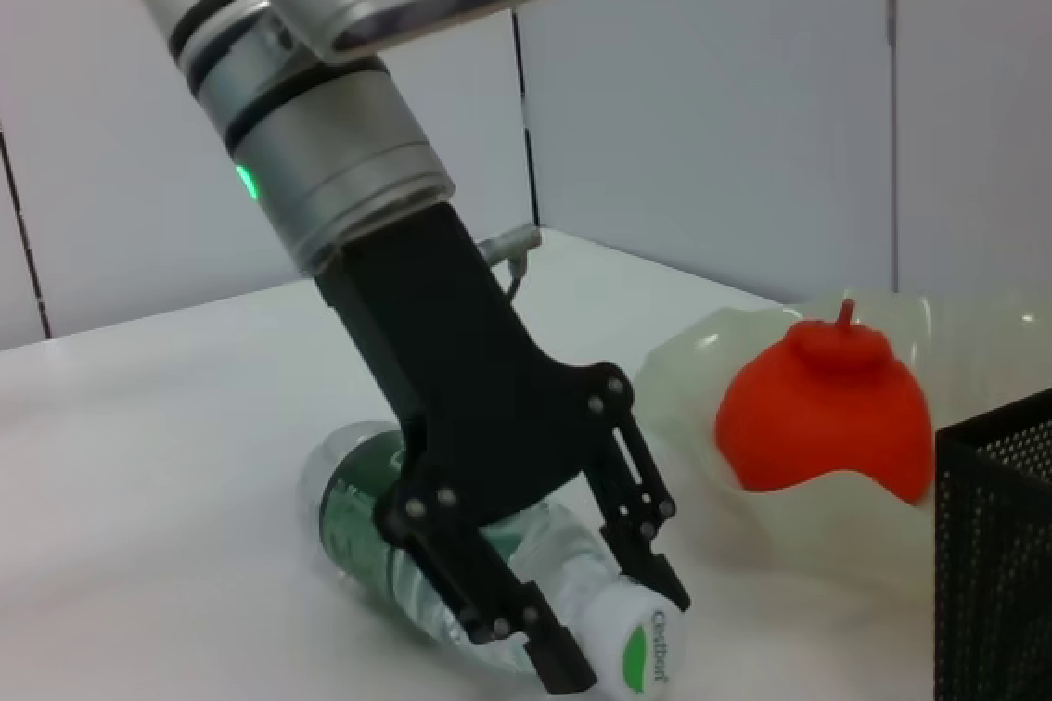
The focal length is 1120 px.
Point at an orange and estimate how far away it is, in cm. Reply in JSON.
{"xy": [826, 421], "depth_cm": 43.7}
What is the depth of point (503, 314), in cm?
30.9
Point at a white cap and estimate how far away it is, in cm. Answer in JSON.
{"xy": [641, 655], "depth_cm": 31.5}
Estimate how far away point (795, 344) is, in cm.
45.8
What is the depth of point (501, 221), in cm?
97.6
